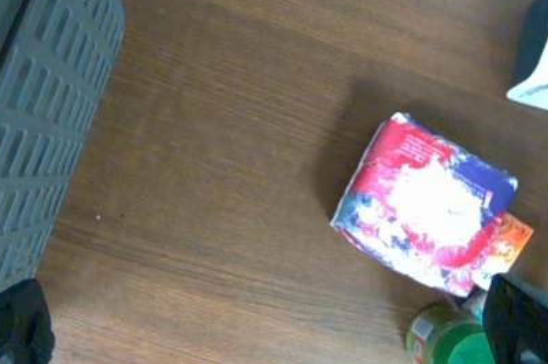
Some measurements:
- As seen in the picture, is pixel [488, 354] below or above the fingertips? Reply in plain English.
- Pixel [488, 354] appears below the fingertips in the picture.
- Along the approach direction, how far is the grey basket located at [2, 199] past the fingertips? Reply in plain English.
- In the pointing direction, the distance still to close between the jaws and the grey basket is 13.3 cm.
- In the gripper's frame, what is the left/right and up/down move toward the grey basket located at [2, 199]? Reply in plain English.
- The sideways and vertical offset from the gripper's axis to the grey basket located at [2, 199] is 14.7 cm to the left and 6.0 cm down.
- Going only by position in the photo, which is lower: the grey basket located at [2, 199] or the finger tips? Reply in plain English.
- The finger tips are lower in the photo.
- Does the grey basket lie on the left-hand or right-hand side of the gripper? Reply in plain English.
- Relative to the gripper, the grey basket is on the left.
